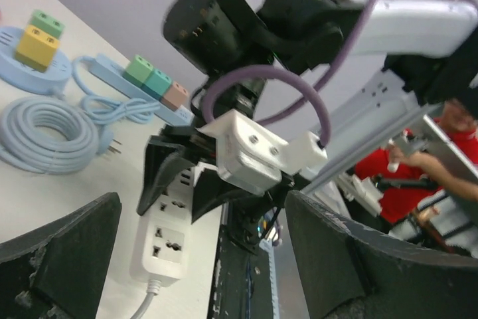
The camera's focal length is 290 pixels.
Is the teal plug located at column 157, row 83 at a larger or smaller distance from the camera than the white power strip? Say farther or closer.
Farther
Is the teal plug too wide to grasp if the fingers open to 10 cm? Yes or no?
No
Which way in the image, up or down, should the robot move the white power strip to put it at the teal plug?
Up
